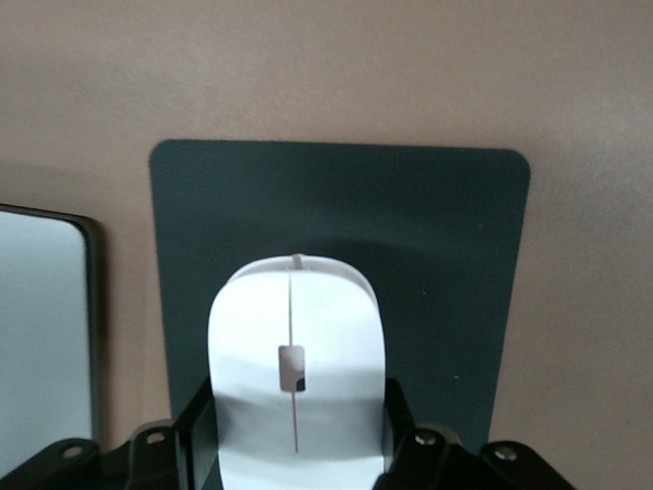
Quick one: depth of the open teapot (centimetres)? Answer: not visible
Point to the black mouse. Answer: no black mouse visible
Measure the white mouse located at x=290, y=314 to point x=314, y=148, straight line. (Unit: centimetres) Answer: 8.3 cm
